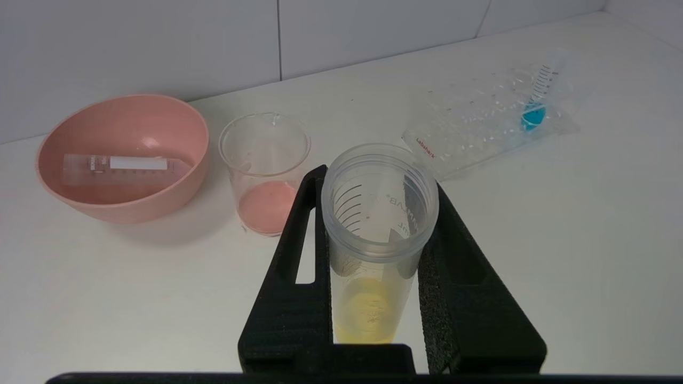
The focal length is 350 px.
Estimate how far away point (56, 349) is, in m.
0.292
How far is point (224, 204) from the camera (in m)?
0.391
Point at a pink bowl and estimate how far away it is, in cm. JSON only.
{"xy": [148, 126], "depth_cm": 38.6}
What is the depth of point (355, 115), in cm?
49.2
